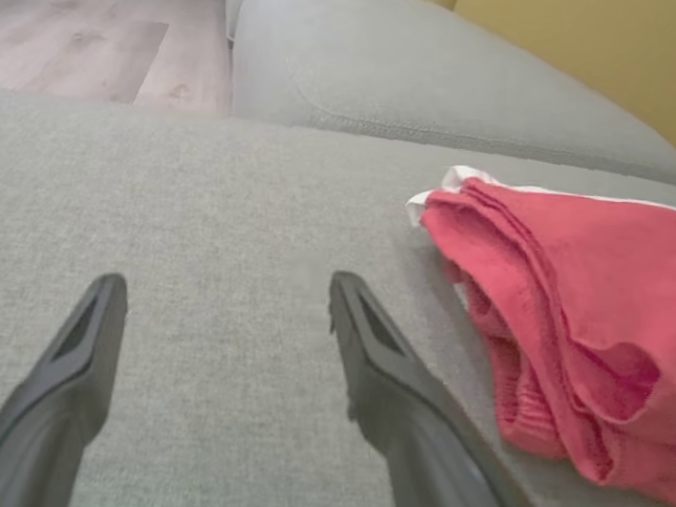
camera range to the spot at pixel 670,402: 6.3 inches.
3D distance between the spot at pixel 551,78 and the spot at pixel 487,456: 35.9 inches.
Euclidean distance the spot at pixel 670,402 to the spot at pixel 304,75: 23.6 inches.
the spot at pixel 247,370 depth estimate: 7.2 inches.
the spot at pixel 304,75 distance to camera: 26.6 inches.
